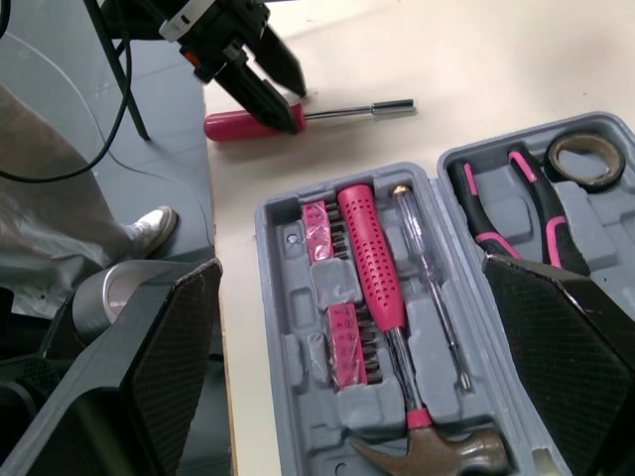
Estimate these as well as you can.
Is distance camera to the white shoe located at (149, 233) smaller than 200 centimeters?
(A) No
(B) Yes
B
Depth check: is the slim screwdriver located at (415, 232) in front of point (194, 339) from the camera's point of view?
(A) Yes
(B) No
B
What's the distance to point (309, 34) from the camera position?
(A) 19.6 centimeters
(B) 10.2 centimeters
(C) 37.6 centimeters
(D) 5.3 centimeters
C
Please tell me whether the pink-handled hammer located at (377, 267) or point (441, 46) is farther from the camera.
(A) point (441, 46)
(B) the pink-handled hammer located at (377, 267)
A
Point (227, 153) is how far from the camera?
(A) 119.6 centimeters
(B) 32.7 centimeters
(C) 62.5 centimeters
B
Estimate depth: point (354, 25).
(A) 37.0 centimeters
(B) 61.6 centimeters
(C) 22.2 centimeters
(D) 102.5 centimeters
A
